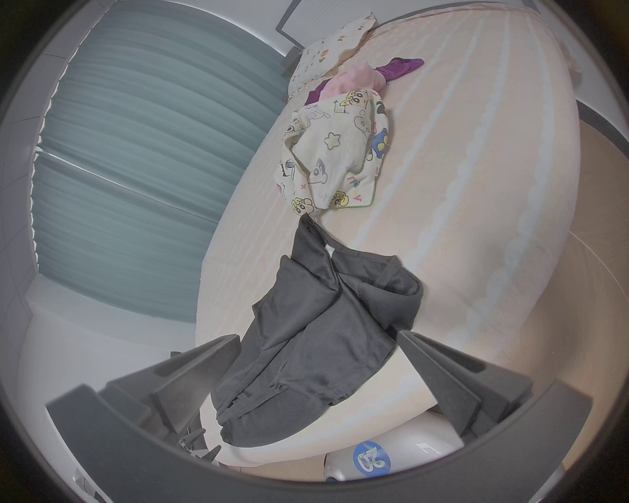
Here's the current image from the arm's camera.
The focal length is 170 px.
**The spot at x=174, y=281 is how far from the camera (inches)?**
65.5

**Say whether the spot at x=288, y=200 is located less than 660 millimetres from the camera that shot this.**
yes

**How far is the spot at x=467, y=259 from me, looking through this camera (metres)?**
0.115

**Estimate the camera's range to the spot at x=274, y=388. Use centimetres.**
21.1

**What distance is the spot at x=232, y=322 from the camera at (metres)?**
0.432

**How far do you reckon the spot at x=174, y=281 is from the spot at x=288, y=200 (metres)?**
2.161

